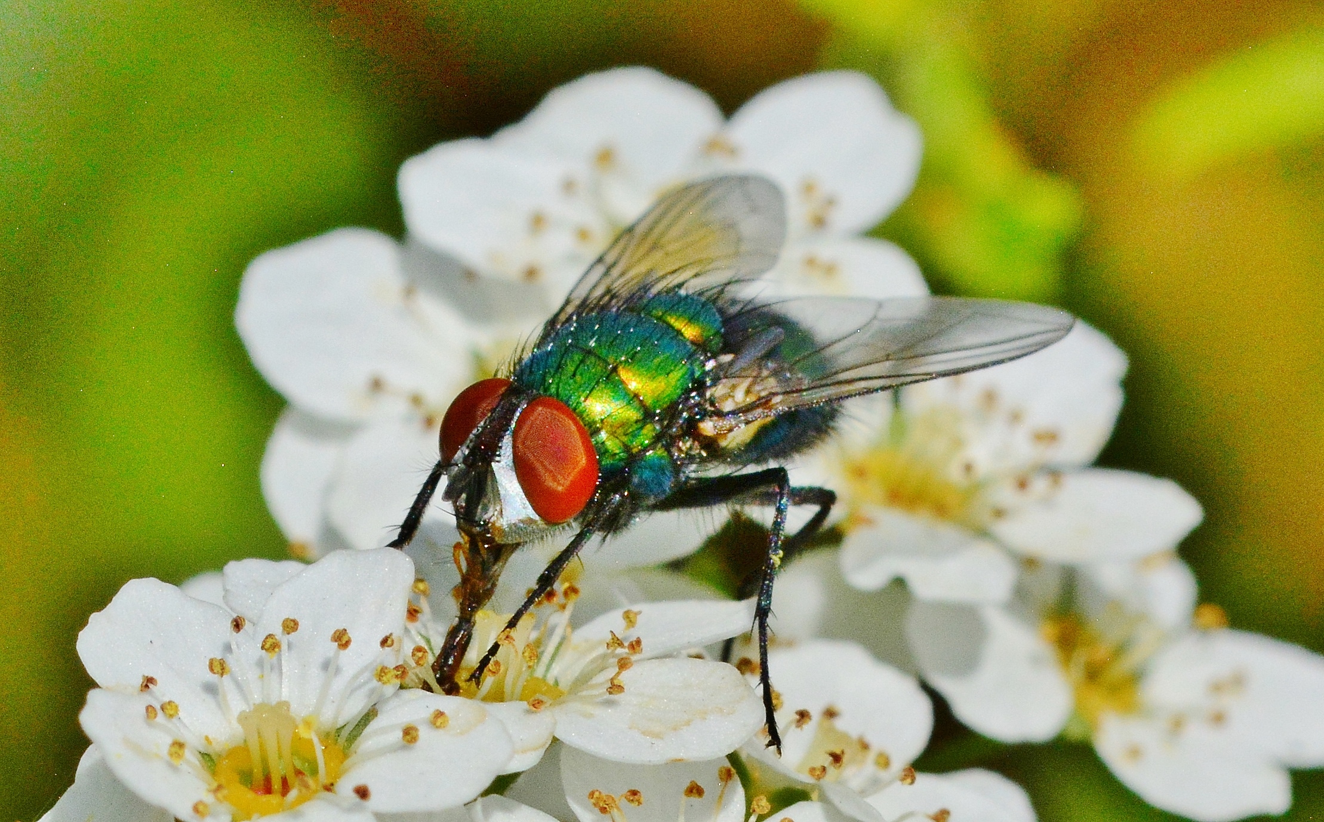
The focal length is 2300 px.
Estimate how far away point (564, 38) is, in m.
0.050
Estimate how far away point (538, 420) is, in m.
0.033
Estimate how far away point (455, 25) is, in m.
0.049
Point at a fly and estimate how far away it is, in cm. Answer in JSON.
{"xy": [682, 398], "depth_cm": 3.6}
